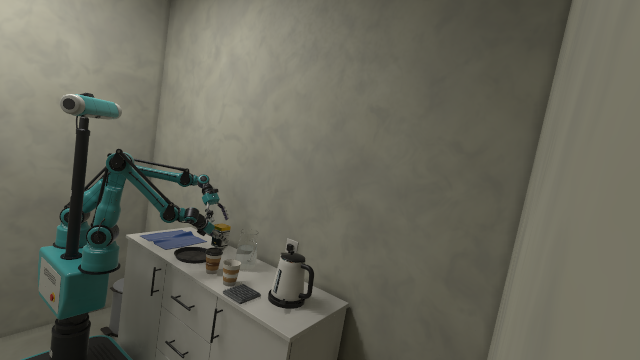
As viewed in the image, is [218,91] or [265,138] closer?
[265,138]

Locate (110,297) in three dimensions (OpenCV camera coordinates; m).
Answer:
(-1.747, 0.980, 2.714)

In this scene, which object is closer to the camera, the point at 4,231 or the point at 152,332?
the point at 152,332

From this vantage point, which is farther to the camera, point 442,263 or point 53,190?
point 53,190

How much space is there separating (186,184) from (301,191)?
66.4 centimetres

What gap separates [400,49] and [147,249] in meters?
1.768

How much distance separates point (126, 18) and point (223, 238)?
6.130 ft

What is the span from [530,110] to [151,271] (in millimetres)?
2066

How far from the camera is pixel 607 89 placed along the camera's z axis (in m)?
0.080

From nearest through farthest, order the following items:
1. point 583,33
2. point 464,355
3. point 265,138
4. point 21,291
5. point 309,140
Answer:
point 583,33
point 464,355
point 309,140
point 265,138
point 21,291

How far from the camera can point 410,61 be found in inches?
58.42

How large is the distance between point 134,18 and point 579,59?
2.972m

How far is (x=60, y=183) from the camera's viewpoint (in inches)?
89.86

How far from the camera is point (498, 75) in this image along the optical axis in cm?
127.8

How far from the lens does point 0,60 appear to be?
6.325ft

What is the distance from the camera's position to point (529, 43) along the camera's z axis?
1220mm

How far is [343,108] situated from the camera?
5.536 feet

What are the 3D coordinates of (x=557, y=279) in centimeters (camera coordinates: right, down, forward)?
(6.4, 2.7, 8.7)

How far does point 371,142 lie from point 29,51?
218.9cm

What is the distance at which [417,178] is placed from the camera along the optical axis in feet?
4.790

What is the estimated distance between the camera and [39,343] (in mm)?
2192

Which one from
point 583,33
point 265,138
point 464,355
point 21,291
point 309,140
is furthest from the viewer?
point 21,291

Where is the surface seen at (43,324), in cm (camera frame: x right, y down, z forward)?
(-201.1, 105.1, 236.6)
